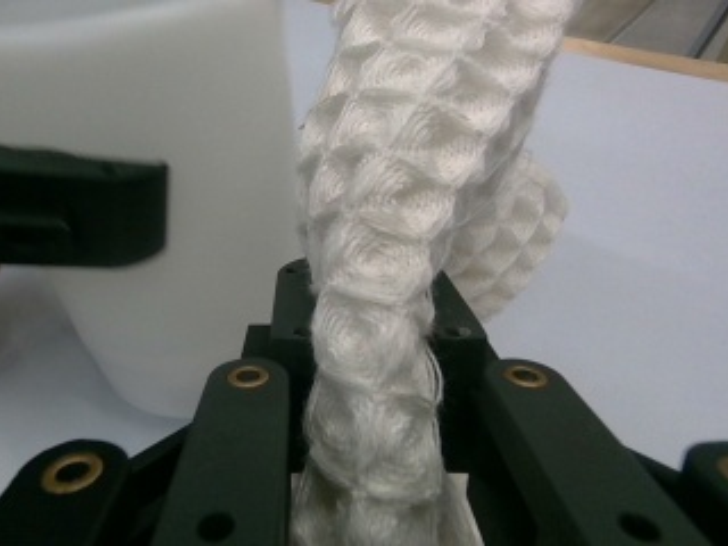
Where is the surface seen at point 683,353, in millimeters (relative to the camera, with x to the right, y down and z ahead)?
(113, 29, 186)

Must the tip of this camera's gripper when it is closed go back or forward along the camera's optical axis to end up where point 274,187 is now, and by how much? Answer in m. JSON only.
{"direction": "forward", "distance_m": 0.023}

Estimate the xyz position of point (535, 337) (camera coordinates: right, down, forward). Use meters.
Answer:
(0.063, 0.024, 0.191)

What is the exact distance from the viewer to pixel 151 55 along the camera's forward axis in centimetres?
9.9

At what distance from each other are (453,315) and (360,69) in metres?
0.045

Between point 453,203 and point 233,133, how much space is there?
0.066m

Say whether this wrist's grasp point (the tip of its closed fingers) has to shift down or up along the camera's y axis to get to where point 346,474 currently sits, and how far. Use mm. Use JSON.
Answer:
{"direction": "down", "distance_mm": 22}

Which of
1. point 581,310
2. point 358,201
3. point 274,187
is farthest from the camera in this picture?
point 581,310

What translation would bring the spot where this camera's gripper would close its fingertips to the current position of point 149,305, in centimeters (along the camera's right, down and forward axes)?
(-5.9, 0.1, 2.1)

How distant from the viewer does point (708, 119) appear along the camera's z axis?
0.308 meters

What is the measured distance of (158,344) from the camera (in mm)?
144

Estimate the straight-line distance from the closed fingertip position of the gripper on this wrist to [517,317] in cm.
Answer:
10.5

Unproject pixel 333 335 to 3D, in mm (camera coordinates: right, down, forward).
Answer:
(-5, 9, 74)

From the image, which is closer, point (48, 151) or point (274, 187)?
point (48, 151)

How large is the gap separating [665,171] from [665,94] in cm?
9.5

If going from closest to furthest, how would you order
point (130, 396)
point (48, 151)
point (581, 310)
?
point (48, 151) < point (130, 396) < point (581, 310)

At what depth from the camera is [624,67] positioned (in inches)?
14.26

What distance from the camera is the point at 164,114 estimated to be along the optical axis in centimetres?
10.8

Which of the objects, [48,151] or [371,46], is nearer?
[371,46]

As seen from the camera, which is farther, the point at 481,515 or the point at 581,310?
the point at 581,310

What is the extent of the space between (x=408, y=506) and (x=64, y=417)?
14.2 cm

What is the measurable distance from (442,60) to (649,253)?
18.3 cm

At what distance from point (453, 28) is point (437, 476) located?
0.231ft

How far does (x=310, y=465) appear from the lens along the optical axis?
77 millimetres

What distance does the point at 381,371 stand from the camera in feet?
0.237

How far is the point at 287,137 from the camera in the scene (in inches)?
5.30

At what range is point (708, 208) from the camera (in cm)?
24.7
